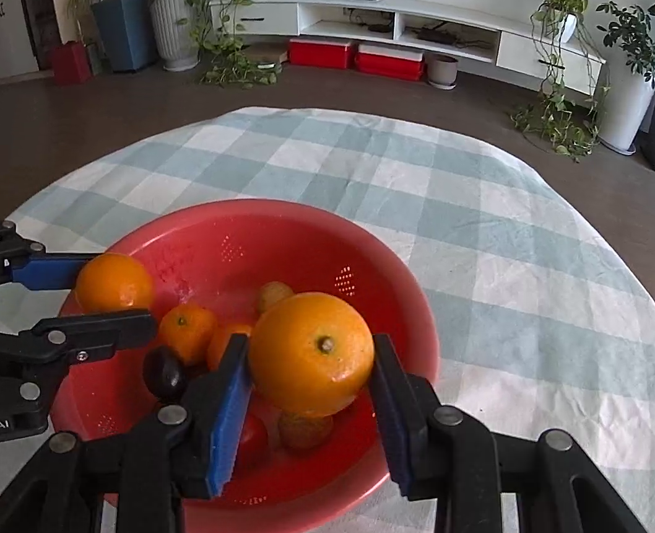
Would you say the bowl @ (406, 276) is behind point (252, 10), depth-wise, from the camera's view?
No

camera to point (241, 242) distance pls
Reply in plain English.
Approximately 244 millimetres.

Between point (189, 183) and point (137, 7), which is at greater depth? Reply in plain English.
Point (137, 7) is the more distant one.

